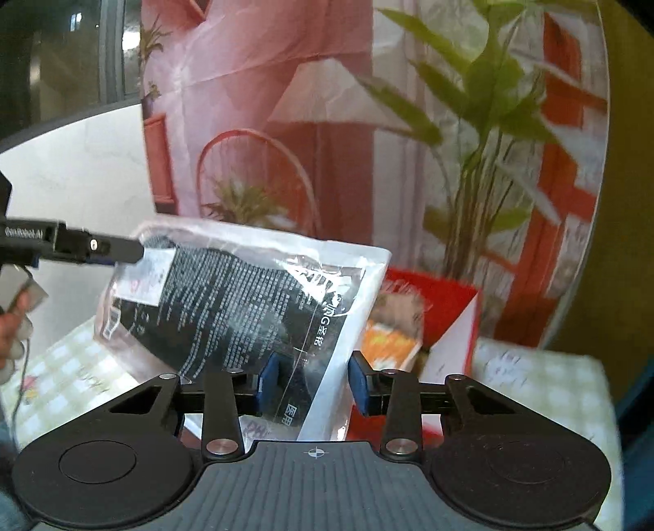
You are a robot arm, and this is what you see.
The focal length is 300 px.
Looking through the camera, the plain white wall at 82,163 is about 33.9 inches away.
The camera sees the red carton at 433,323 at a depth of 15.8 inches.
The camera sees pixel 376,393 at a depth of 3.6 inches.
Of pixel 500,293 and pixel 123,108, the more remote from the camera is pixel 123,108.
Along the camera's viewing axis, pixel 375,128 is 18.3 inches out.
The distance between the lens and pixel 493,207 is 17.1 inches.
